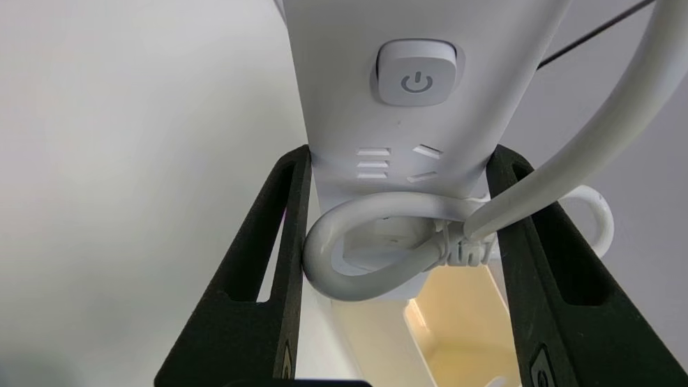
[request] Determine whether the point at (235, 79) or the point at (198, 240) is closer to the camera.
[reply] point at (198, 240)
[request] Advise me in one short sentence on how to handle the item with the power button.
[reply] Grip it firmly by its sides and keep its looped cord from snagging.
[request] Please tell me the depth of the point at (185, 141) as seen from the camera. I need it in cm. Digits only.
[reply] 41.0
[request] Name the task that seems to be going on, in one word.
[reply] Grasping
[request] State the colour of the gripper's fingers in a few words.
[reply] Black or very dark grey
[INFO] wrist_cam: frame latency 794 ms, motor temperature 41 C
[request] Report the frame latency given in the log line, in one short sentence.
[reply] The frame latency is 794 ms.
